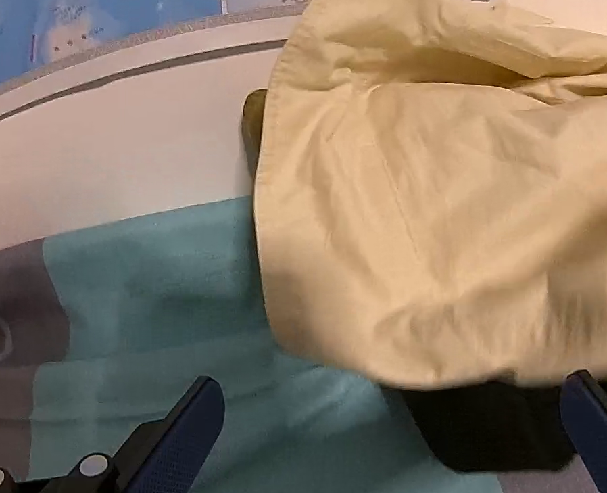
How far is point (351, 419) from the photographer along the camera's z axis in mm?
184

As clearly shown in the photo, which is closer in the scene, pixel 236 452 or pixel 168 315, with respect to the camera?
pixel 236 452

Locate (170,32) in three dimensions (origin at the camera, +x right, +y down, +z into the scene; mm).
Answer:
(-78, -115, 199)

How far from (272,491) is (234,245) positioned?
156mm

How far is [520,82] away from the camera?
195mm

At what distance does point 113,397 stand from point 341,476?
5.27 inches

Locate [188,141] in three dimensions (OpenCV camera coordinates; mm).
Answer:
(-72, -63, 242)

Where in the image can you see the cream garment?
(524,228)

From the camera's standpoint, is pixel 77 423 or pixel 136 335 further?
pixel 136 335

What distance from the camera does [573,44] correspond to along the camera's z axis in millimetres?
173

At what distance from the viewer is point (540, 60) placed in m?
0.176

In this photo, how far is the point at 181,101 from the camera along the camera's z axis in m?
0.225

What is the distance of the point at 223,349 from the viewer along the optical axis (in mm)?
226

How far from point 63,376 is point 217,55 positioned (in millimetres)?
209

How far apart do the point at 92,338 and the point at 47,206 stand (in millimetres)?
96

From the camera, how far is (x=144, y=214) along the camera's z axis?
0.265 metres

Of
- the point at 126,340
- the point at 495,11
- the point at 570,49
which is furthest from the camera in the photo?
the point at 126,340

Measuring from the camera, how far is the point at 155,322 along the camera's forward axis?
0.816 ft
